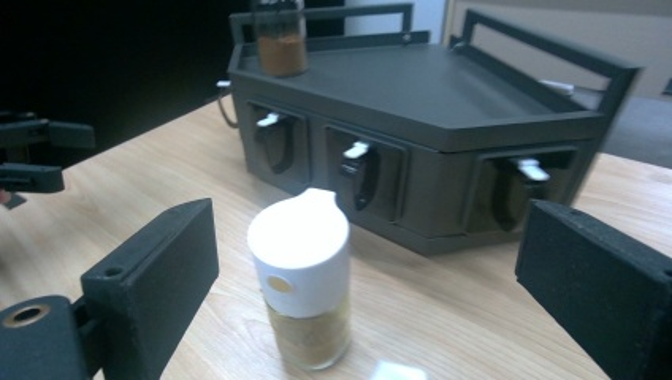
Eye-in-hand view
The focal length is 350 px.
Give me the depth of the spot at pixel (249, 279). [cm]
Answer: 35.8cm
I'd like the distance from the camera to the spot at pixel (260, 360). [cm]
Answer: 28.7cm
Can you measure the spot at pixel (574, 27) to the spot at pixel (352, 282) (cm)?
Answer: 148.8cm
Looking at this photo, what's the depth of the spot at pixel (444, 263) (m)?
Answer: 0.362m
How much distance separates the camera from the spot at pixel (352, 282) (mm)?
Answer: 349mm
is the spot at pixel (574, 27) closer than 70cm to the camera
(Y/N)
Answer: N
